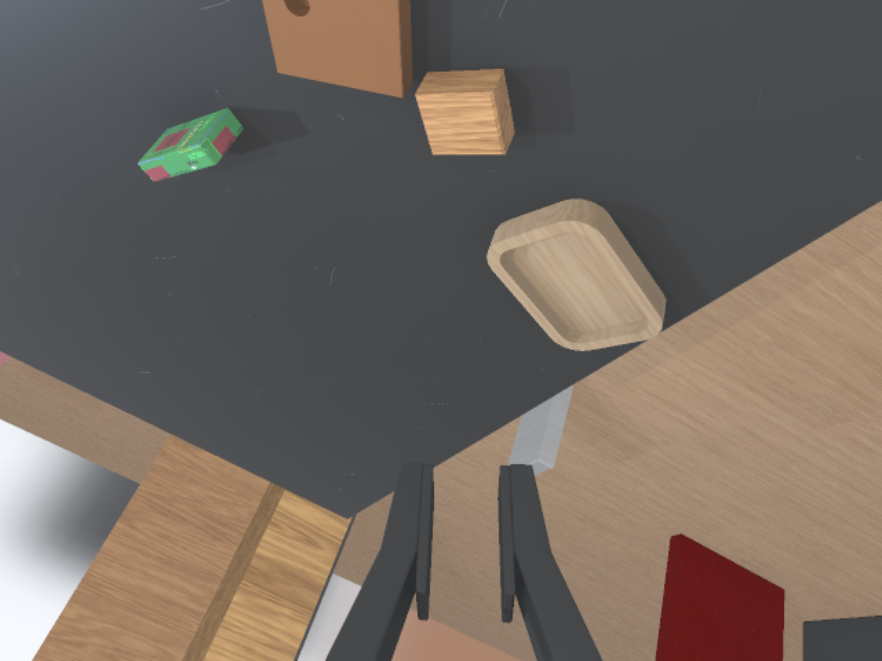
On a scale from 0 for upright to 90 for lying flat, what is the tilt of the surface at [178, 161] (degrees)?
90

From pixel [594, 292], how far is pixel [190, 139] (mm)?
261

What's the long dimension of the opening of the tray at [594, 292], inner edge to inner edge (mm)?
93

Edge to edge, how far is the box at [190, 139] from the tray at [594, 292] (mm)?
167

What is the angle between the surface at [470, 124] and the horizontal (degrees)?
0

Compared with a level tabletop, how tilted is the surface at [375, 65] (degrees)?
0

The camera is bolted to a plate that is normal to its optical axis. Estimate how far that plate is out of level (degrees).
56

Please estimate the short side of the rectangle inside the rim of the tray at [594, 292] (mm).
62

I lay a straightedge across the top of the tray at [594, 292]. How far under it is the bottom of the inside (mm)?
10

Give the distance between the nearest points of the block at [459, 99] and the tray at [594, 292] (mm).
52

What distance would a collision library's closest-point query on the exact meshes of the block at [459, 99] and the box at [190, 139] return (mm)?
132

